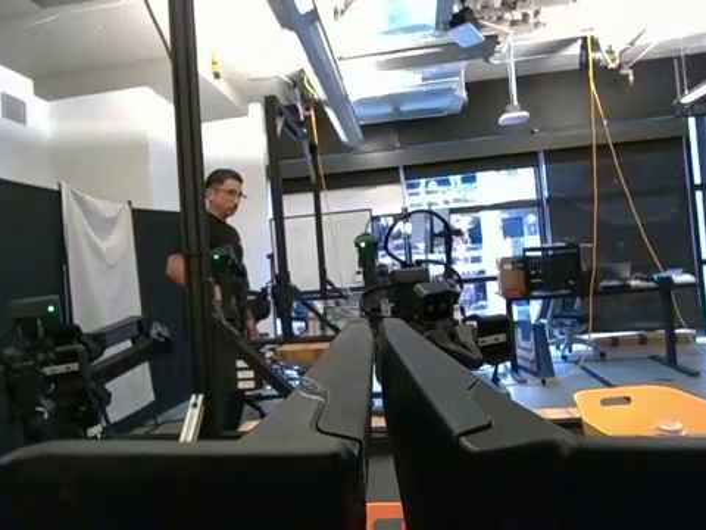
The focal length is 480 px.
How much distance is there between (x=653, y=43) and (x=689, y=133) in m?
0.85

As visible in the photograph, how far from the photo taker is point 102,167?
3410mm

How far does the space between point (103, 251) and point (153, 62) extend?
4.596 feet

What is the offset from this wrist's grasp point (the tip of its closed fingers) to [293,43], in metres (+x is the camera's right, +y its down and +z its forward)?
(-0.407, -1.497, 3.053)

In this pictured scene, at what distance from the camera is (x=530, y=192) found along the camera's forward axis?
4.31m

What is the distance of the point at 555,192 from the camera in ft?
13.96

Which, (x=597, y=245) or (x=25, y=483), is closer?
(x=25, y=483)

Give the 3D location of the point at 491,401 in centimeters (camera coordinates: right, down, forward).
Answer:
(2.0, 1.9, 6.8)

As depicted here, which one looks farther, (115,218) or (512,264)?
(512,264)

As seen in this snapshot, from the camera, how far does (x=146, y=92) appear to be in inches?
134.79

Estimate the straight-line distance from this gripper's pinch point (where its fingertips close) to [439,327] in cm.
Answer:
53.9

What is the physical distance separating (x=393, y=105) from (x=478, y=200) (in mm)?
1151

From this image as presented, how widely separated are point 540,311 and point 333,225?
6.563 ft

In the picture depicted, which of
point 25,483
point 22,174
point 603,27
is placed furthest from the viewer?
point 603,27

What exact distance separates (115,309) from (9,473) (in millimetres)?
3285

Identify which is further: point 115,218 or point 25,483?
point 115,218

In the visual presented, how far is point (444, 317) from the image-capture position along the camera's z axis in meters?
0.65

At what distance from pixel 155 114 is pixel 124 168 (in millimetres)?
473

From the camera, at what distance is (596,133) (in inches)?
164.66

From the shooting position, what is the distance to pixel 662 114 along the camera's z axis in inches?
161.34

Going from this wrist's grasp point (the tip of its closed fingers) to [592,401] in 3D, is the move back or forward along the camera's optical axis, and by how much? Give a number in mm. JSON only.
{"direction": "forward", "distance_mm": 619}

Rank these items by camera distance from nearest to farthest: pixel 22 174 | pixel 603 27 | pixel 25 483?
pixel 25 483 < pixel 22 174 < pixel 603 27

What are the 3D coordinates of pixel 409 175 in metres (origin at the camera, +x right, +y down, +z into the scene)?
(0.523, -0.830, 4.471)

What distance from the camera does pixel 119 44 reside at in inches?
121.92

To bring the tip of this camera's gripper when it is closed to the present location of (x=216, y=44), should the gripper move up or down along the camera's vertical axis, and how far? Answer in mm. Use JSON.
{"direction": "up", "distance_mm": 1509}

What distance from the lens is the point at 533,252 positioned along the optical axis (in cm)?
414.7

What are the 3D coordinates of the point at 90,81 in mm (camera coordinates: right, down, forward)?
(-1908, -1331, 3377)
